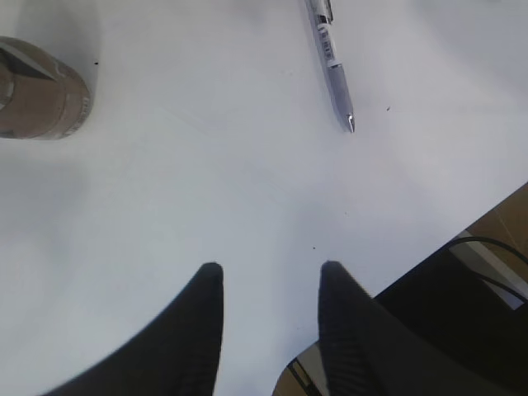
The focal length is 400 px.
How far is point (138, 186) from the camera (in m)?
0.323
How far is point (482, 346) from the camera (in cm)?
51.7
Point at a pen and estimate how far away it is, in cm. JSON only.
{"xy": [341, 87], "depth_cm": 32.9}
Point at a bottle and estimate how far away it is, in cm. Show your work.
Position in the image: (44, 96)
Opposite edges: (45, 52), (45, 139)
Apparent size = 139 − 52 = 87 px
Actual size ≈ 5.5 cm
Distance from the camera = focal length × actual size / apparent size = 400 × 5.5 / 87 = 25.3 cm
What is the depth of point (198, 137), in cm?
32.5
